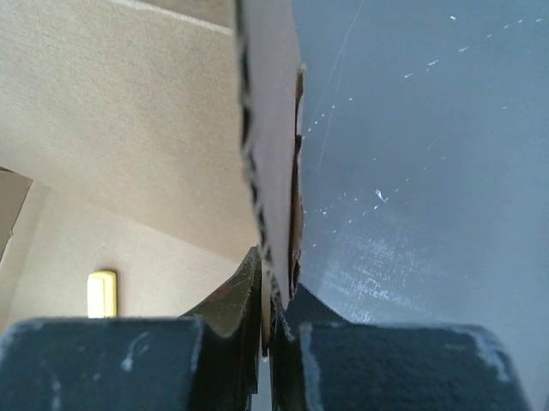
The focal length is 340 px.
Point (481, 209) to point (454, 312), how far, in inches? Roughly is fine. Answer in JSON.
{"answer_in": 4}
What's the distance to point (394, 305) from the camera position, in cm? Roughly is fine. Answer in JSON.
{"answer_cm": 28}
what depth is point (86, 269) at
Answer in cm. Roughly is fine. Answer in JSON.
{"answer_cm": 31}
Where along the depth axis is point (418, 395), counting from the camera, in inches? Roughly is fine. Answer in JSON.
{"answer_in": 1}
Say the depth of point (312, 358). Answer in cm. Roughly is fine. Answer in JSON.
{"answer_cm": 3}
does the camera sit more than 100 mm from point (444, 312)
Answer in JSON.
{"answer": true}
